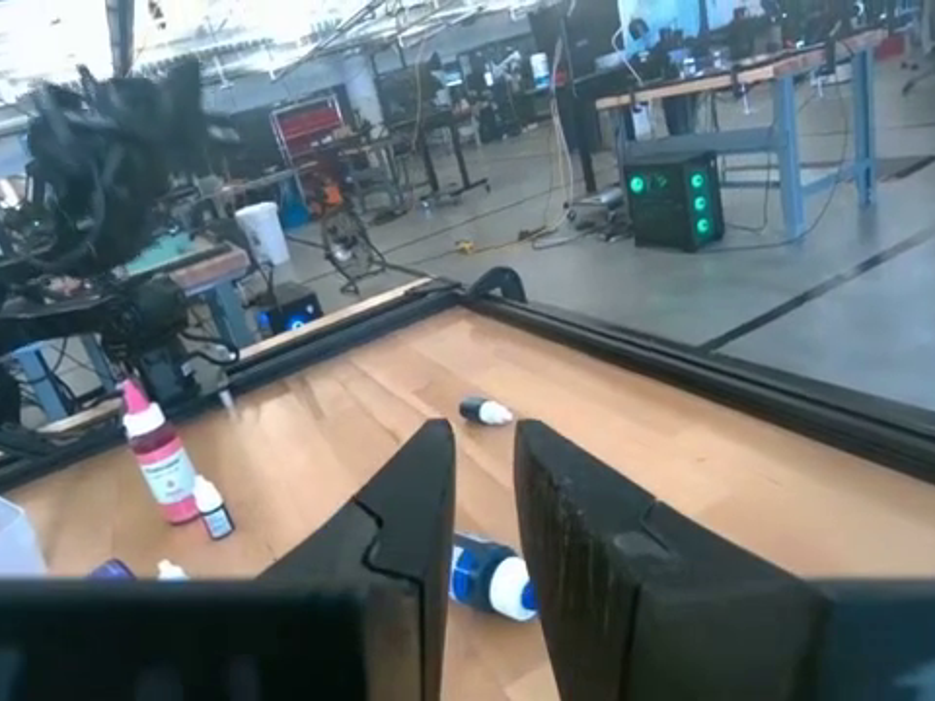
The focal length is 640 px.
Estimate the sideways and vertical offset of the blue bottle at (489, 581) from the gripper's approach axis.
right: 0.7 in; down: 6.2 in

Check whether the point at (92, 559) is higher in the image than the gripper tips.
no

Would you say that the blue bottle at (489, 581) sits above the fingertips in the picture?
no

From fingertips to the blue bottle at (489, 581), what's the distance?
8.8 in

